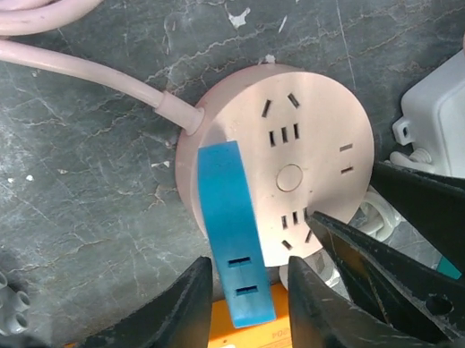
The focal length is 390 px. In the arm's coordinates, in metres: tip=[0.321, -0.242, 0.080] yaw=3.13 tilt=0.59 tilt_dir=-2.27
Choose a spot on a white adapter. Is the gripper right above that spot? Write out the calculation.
White adapter: at (277, 107)
Spot straight below the gripper: (248, 264)
Error right in the image ≈ 0.031 m
Error up in the image ≈ 0.050 m
Image right, in the arm's axes = (cos(yaw), sin(yaw)) = (cos(3.13), sin(3.13)) = (-1.000, 0.012)
Image up, in the arm's axes = (-sin(yaw), cos(yaw)) = (-0.012, -1.000)
Move = error right · image right + error up · image up = 0.031 · (-1.000, 0.012) + 0.050 · (-0.012, -1.000) = (-0.032, -0.050) m
Goal = tip + move = (0.321, -0.242) + (-0.032, -0.050) = (0.289, -0.292) m
Length of the move = √((-0.032)² + (-0.050)²) = 0.059 m
Lined up (within 0.02 m)? 0.059 ≥ 0.02, so no
